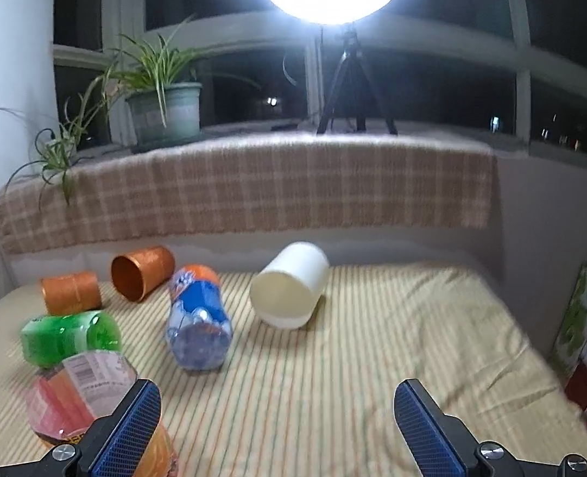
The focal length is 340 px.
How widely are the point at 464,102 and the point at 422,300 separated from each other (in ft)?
3.61

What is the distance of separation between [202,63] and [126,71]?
69.8 centimetres

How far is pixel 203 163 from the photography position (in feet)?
1.51

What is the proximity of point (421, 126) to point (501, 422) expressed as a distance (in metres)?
1.16

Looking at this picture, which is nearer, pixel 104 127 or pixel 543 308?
pixel 543 308

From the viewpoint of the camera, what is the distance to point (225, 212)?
19.07 inches

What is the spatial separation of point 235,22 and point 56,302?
3.522ft

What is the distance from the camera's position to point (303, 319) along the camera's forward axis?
34.8 centimetres

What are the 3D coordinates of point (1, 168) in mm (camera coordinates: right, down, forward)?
(-616, -186, 505)

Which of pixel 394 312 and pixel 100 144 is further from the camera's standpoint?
pixel 100 144

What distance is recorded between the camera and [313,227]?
0.49 meters

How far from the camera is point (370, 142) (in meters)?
0.45

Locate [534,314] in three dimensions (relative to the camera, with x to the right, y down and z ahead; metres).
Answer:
(0.510, 0.134, 0.556)

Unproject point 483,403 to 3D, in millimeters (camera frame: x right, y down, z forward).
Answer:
(168, 135, 230)

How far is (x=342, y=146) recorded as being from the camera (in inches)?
17.85

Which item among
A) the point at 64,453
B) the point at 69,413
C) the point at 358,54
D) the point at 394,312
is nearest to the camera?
the point at 64,453

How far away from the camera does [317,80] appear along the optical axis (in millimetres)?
1086

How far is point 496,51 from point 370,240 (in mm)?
1153

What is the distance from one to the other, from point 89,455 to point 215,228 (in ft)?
1.47

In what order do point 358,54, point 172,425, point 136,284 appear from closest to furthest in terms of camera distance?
1. point 172,425
2. point 136,284
3. point 358,54

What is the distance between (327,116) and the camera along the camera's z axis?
50.0cm

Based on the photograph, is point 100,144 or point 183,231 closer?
point 183,231

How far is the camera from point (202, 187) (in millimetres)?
472
